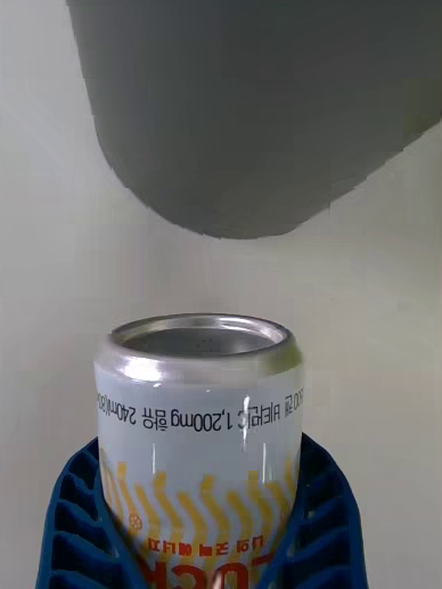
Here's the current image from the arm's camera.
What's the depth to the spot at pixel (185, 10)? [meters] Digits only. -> 0.110
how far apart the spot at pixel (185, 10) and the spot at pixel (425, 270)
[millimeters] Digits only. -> 216
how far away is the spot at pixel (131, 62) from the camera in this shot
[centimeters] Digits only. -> 14.3
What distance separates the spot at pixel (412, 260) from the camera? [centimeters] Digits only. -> 27.2
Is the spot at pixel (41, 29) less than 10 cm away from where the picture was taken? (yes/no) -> no
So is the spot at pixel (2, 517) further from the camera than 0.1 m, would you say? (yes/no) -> yes
